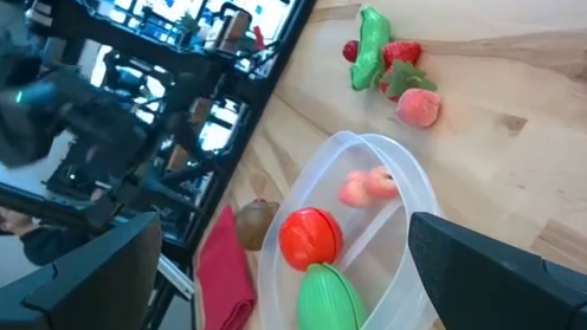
The spot at pixel (586, 65) sits 22.1 cm from the camera.
The range from the camera to the spot at pixel (456, 23) is 32.9 cm.
The spot at pixel (562, 226) has a depth from the camera of 20.1 cm.
In this image, the depth of the spot at pixel (150, 4) is roughly 368.4 cm.
From the viewpoint of this photo, the spot at pixel (239, 110) is 75.2 cm away.
The spot at pixel (15, 289) is at a depth of 6.0 cm.
